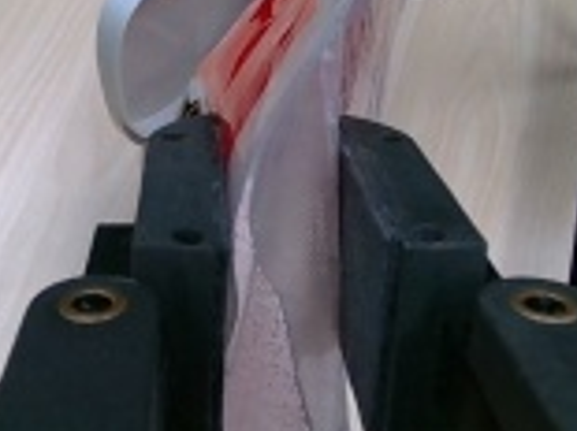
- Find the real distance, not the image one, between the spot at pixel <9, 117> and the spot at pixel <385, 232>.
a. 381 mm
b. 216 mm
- a
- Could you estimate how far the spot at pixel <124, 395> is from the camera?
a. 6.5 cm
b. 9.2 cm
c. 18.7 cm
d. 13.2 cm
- a
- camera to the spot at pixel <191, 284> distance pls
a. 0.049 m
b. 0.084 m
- b
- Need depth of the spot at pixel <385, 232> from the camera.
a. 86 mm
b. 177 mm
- a
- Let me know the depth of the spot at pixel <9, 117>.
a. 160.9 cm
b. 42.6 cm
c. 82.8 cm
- b
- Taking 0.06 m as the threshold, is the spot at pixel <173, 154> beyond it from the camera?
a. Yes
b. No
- a
